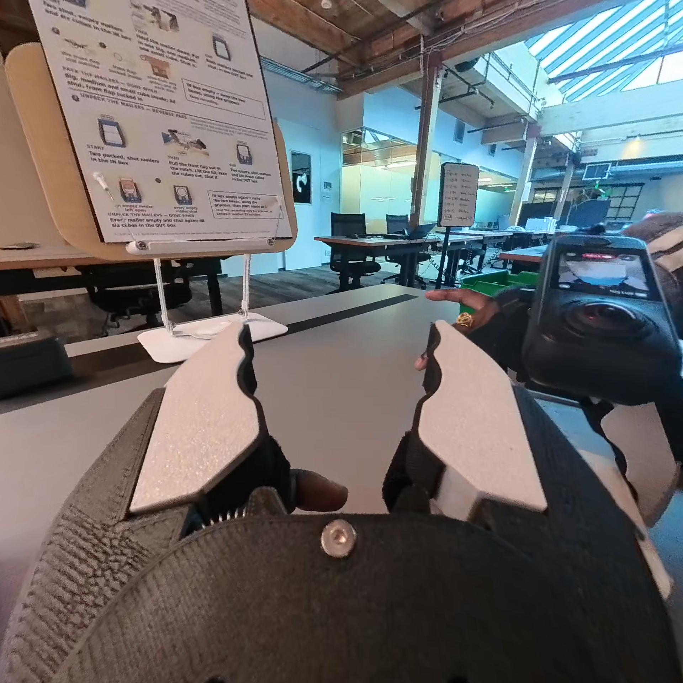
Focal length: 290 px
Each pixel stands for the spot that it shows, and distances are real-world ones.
(1) what is distance between the point at 31,240 and the point at 632,450
Tell me briefly.
Solution: Straight line: 5459 mm.
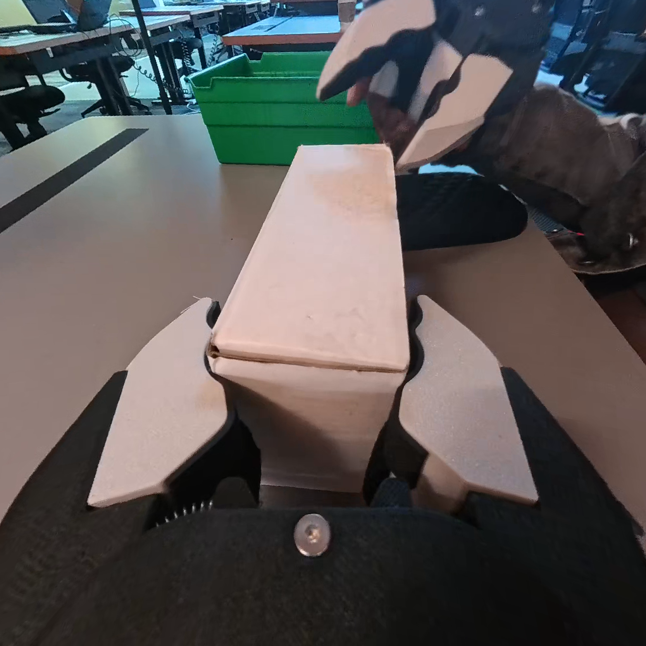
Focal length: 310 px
(2) what is distance between the point at 112,359 and the point at 146,385
Tell me briefly.
Solution: Straight line: 162 mm.
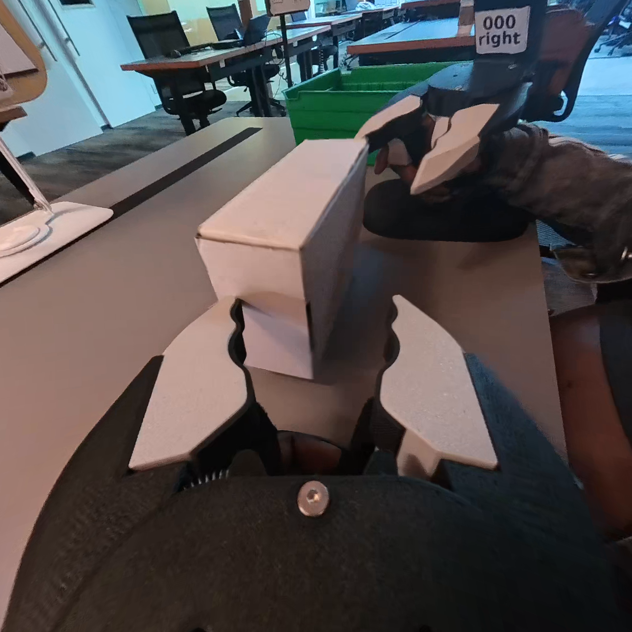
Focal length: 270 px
(3) what is distance between the point at 491,437 and the point at 24,537
Tell me briefly.
Solution: Straight line: 249 mm.
